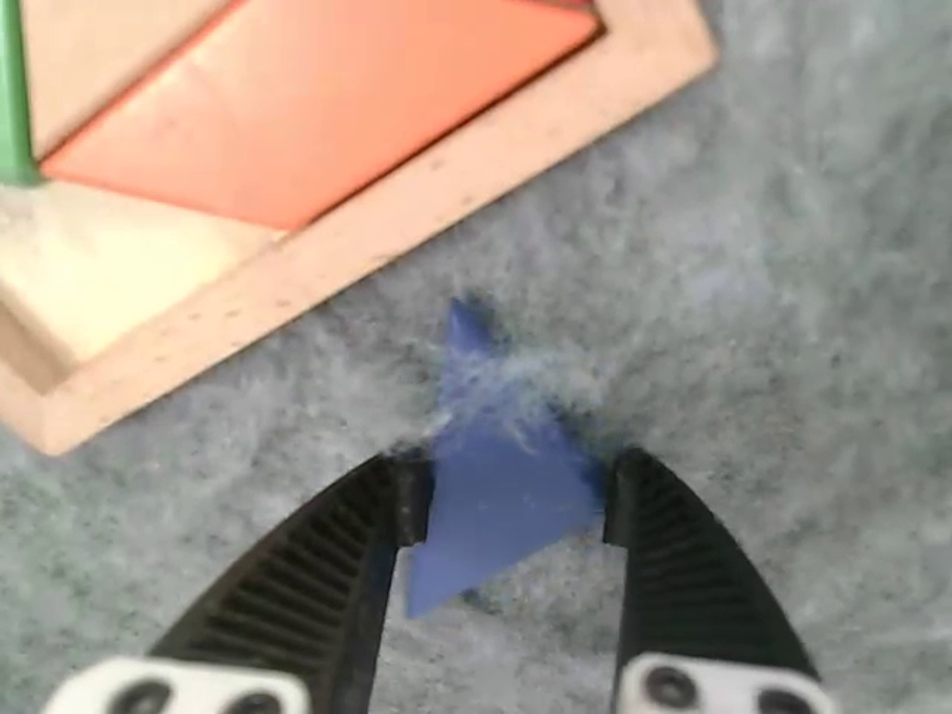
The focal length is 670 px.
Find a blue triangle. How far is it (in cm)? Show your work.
Location: (499, 519)
Endpoints: (430, 454), (602, 481)
Apparent size = sqrt((602 - 430)**2 + (481 - 454)**2) = 174 px
True size ~ 3.2 cm
Depth = focal length * true size / apparent size = 670 * 3.2 / 174 = 12.3 cm
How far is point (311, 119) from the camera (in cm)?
8.6
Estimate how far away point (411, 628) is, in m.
0.144
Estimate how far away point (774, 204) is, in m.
0.098
